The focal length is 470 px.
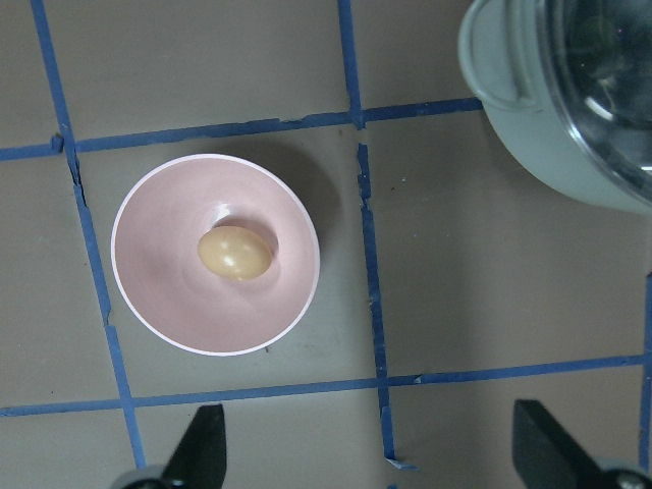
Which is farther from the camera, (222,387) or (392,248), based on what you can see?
(222,387)

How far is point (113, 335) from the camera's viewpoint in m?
0.427

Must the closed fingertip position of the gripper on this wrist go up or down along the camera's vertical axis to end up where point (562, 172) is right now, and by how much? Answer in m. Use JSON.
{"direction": "up", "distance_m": 0.102}

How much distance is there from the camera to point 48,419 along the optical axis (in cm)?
44.9

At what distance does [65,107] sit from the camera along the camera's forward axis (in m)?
0.378

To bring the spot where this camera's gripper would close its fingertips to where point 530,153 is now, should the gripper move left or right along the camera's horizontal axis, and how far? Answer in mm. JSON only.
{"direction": "right", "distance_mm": 120}

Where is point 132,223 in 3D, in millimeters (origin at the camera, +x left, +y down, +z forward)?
(146, -15, 347)

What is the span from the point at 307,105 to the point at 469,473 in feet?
1.233

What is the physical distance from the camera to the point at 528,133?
0.287m

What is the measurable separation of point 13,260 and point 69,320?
2.76 inches

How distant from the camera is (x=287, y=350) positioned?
42.9 cm

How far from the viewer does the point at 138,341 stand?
1.407 feet

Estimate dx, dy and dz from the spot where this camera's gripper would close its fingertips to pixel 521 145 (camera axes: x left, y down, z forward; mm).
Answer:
(-116, -125, 156)

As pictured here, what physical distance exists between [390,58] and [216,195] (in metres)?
0.176

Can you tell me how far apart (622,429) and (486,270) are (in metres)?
0.211

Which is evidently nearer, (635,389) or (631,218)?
(631,218)

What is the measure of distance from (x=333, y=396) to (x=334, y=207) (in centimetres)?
17.8

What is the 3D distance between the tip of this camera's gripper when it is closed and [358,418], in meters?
0.303

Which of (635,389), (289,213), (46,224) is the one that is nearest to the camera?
(289,213)

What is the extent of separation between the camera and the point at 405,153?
1.258ft

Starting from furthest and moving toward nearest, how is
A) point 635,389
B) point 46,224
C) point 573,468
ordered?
point 635,389, point 46,224, point 573,468

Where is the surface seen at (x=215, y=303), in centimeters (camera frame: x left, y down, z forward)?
(9.8, 5.1, 40.2)

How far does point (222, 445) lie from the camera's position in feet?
0.471

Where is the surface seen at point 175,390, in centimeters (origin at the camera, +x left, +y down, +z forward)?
(14.5, 13.7, 44.0)

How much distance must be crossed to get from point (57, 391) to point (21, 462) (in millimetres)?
92

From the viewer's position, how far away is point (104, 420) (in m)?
0.448

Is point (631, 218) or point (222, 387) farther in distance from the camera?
point (222, 387)
